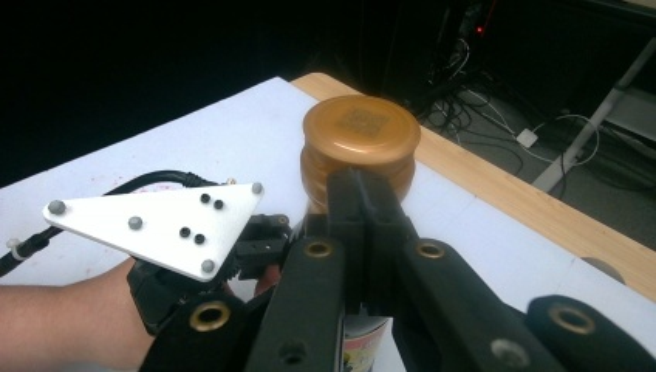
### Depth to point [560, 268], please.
0.35 m

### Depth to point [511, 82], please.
1.71 m

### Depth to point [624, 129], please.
1.35 m

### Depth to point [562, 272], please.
0.35 m

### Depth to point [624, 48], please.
1.22 m

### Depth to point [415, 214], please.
0.40 m

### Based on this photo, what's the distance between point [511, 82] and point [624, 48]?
0.51 m

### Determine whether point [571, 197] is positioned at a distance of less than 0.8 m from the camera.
No

